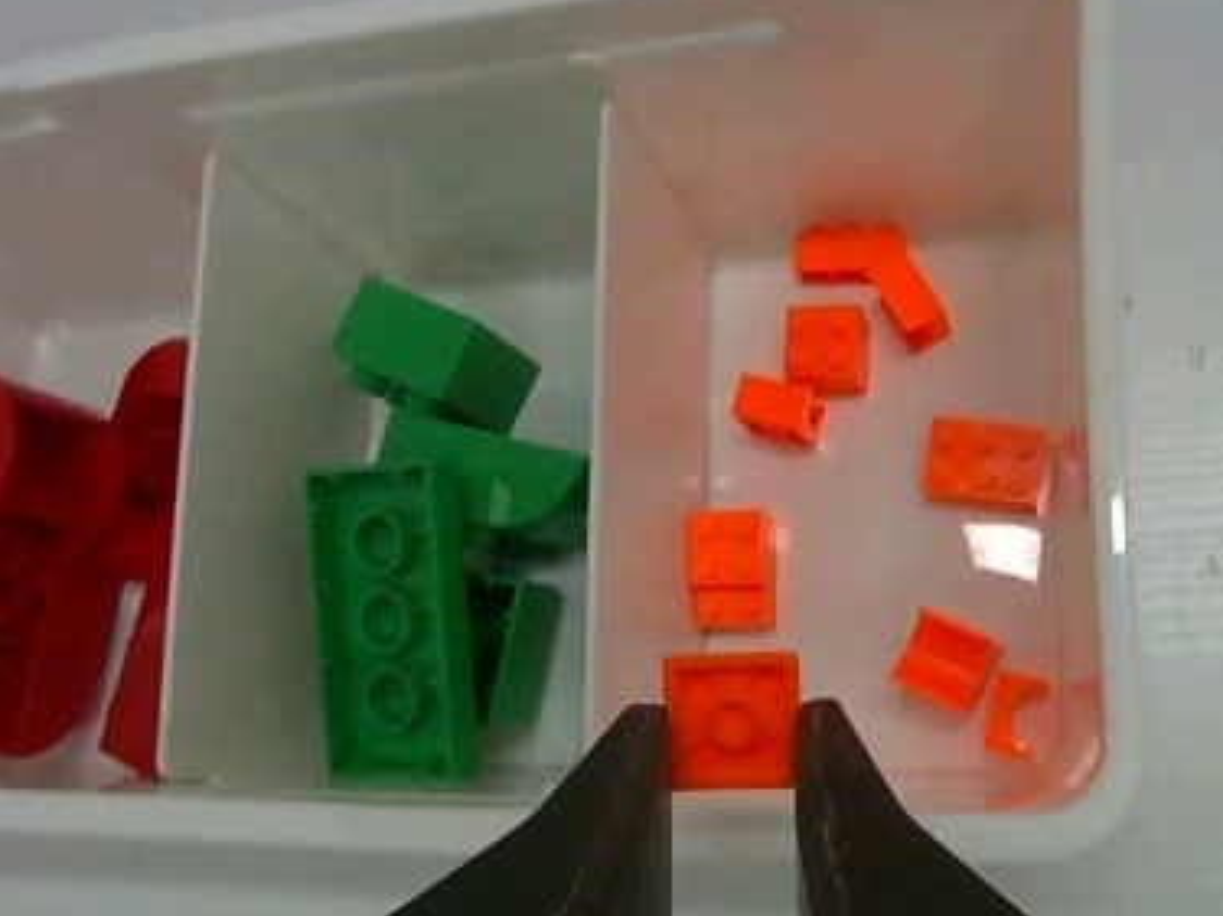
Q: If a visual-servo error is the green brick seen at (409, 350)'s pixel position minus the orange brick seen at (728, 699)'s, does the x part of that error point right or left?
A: left
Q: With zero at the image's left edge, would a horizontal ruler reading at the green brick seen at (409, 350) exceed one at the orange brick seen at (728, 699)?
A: no
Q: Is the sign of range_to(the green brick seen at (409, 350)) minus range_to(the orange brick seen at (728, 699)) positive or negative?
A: positive
